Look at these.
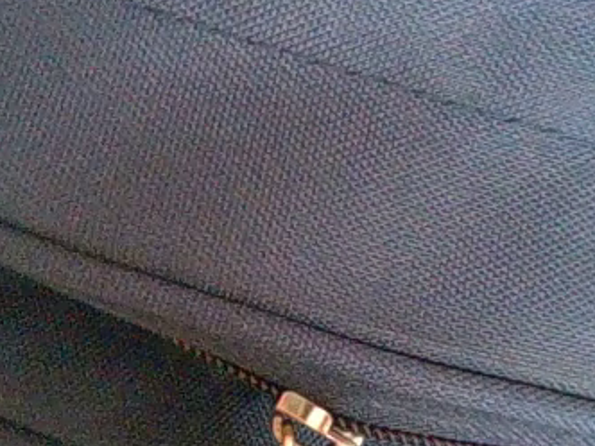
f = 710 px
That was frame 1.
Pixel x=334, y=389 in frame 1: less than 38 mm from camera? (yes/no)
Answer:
No.
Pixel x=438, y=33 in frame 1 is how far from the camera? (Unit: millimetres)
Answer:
About 87 mm.
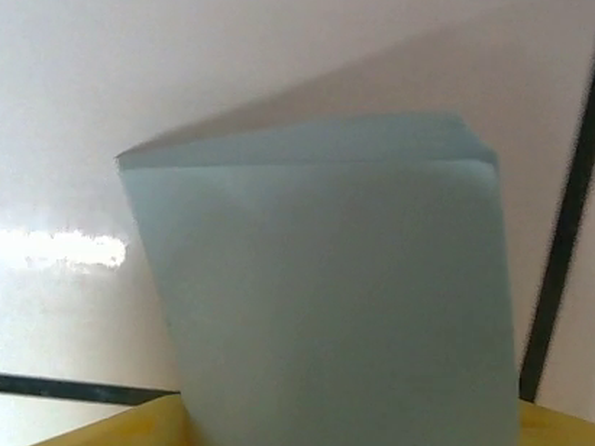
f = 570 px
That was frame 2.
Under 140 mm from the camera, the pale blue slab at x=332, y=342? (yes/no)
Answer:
Yes.
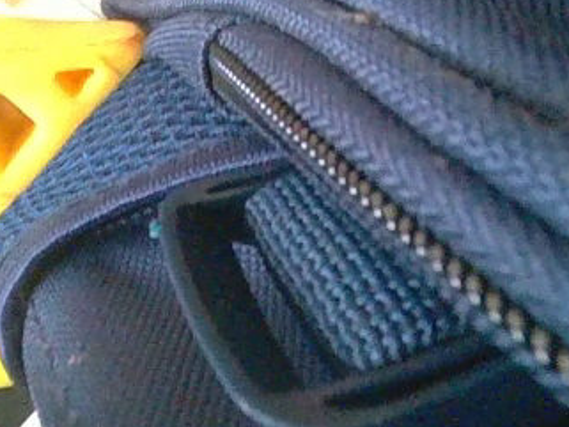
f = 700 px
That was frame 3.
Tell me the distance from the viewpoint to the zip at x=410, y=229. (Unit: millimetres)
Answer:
About 65 mm.
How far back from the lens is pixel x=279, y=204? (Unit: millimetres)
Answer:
About 80 mm.
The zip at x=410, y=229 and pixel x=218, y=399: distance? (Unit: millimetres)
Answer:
About 25 mm.
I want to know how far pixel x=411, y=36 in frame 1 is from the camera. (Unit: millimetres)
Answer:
About 87 mm.
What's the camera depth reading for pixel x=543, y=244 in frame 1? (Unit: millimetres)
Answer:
About 91 mm.
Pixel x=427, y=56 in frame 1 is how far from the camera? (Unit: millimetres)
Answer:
About 87 mm.
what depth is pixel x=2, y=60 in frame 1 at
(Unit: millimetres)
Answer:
About 88 mm.
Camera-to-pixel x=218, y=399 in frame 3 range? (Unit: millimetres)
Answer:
About 70 mm.
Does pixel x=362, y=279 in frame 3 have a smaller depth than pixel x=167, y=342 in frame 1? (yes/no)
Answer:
Yes.
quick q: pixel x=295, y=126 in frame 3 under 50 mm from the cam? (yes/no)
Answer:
No.
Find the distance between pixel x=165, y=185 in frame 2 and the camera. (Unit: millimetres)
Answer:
About 76 mm.
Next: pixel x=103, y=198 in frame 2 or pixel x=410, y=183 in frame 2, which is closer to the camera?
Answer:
Pixel x=410, y=183 in frame 2.
